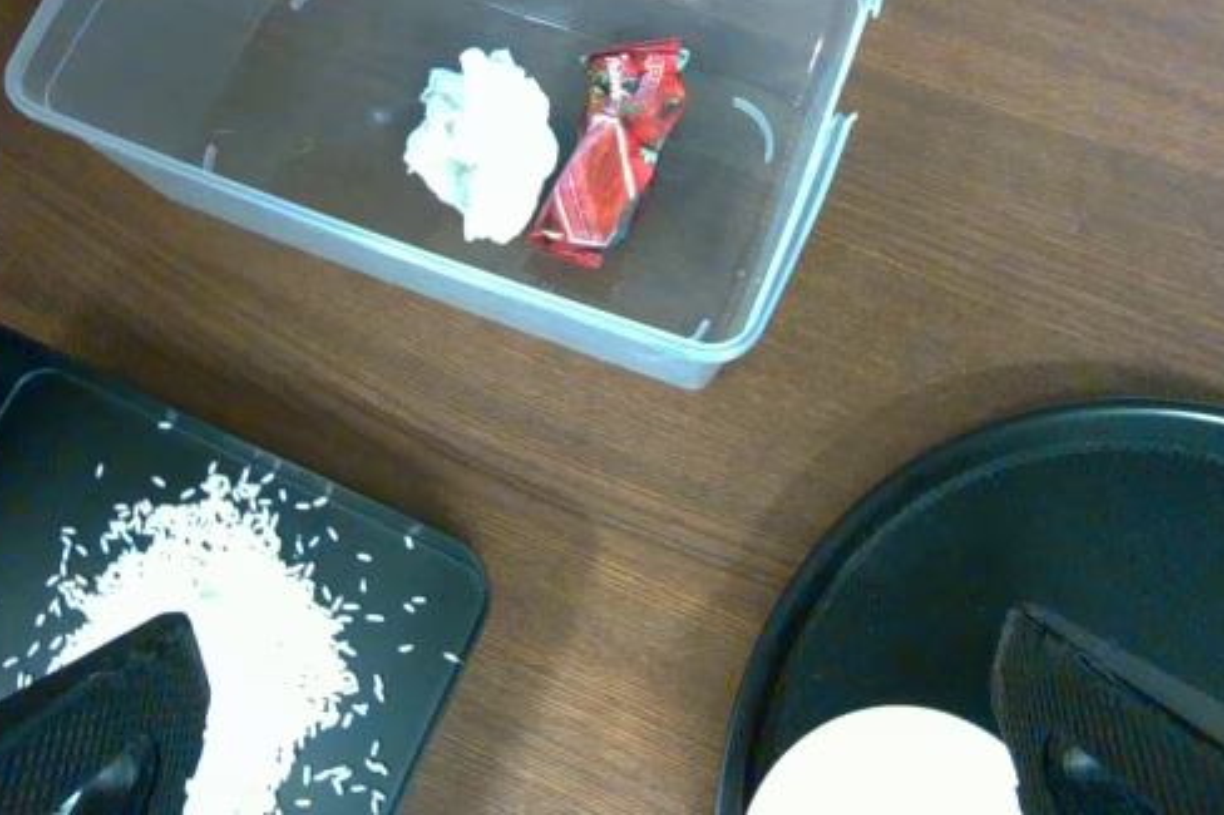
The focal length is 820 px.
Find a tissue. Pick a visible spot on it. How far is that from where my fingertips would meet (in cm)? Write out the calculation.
Where the fingertips would meet: at (597, 654), depth ≈ 9.5 cm
Tissue: at (480, 149), depth ≈ 37.3 cm
Ahead = object depth - fingertip depth = 37.3 - 9.5 = 27.8 cm
Right of the fingertips ≈ -5.6 cm
Down from the fingertips ≈ -13.3 cm
Distance = √(ahead² + right² + down²) = √(27.8² + (-5.6)² + (-13.3)²) = 31.3 cm
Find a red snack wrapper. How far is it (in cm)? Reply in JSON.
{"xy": [635, 73], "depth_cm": 39.4}
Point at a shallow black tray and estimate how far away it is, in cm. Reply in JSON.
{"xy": [1182, 522], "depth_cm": 35.1}
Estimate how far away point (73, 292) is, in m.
0.40
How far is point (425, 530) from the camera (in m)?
0.35
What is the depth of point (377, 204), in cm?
40.8
